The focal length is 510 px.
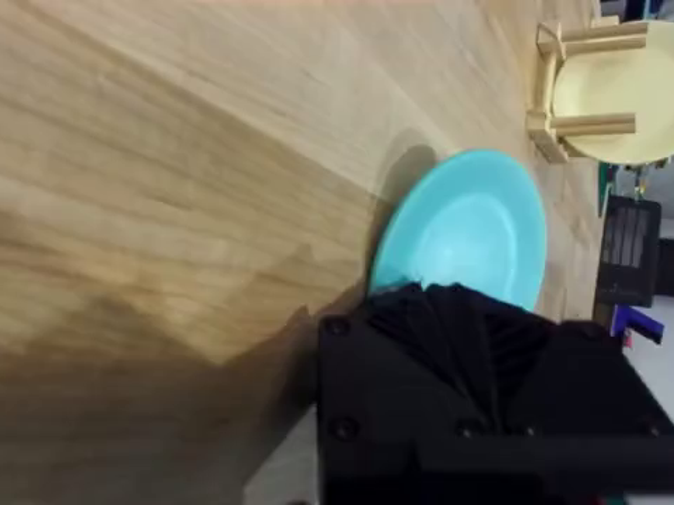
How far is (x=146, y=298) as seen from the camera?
0.105 metres

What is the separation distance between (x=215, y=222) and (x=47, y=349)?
1.85 inches

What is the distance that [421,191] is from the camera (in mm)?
208

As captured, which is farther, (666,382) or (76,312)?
(666,382)

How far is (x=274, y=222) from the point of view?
141 mm

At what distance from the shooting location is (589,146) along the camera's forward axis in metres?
0.422

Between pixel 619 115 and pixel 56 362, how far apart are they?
40.9 cm

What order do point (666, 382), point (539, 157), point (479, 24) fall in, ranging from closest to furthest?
point (479, 24)
point (539, 157)
point (666, 382)

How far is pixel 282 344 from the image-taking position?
15.0 centimetres

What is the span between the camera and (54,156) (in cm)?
8.5

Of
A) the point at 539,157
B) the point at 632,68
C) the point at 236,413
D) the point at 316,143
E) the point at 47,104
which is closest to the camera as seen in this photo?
the point at 47,104

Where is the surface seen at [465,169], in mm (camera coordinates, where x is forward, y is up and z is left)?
(212, 34, -52)

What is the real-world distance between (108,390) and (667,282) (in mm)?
2990

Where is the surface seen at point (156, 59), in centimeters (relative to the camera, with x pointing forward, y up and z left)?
(10.2, 3.9, 3.6)

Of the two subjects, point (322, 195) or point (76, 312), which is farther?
point (322, 195)

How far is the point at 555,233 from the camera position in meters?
0.586

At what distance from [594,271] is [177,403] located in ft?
3.882

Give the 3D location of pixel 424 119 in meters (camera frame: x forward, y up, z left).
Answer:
(0.229, 0.058, -0.038)

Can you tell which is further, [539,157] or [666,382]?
[666,382]

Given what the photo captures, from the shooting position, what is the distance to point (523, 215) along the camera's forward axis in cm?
23.3

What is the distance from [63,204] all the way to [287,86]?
0.073 m

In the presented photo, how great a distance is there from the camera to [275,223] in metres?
0.142

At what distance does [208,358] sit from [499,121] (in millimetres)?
277
